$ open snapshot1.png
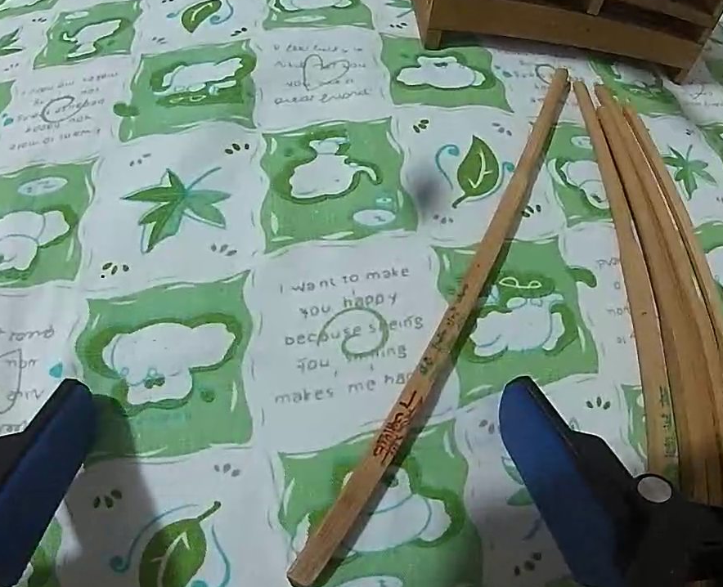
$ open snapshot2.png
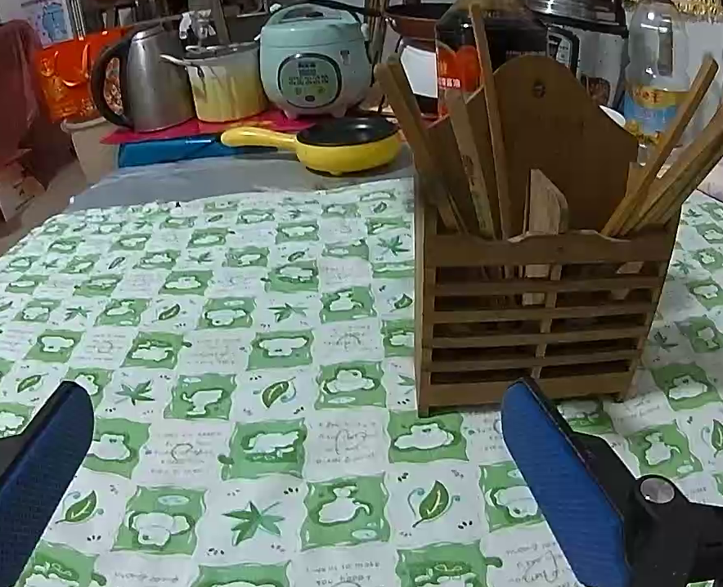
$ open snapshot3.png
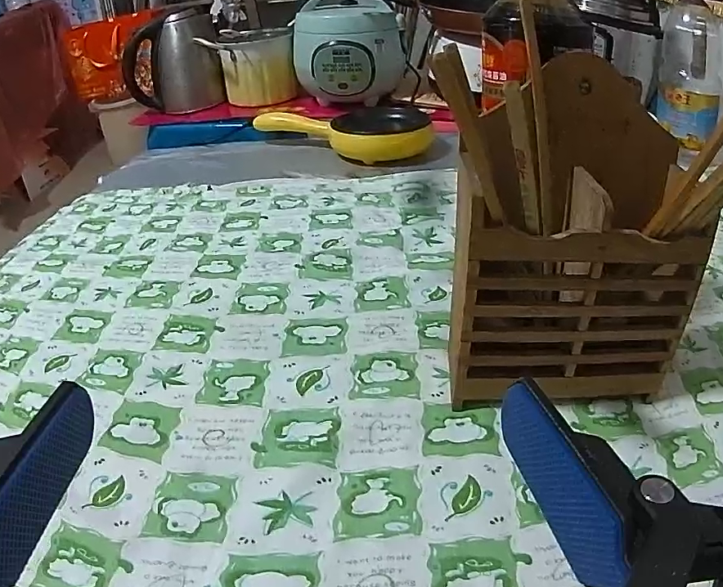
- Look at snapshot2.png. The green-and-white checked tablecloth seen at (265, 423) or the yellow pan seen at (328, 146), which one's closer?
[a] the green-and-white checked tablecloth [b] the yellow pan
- a
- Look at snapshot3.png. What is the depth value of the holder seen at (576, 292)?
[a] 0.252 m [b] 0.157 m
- a
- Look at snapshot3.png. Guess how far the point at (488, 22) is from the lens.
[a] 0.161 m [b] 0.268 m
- b
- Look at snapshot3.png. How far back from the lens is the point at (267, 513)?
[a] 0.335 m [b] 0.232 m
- b
